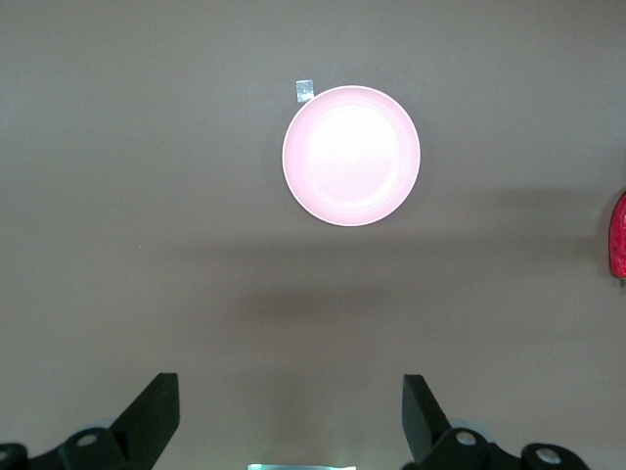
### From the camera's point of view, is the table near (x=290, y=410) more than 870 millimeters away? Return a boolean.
False

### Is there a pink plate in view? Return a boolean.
True

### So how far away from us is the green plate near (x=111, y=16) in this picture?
Green plate not found

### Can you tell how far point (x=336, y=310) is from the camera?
616 millimeters

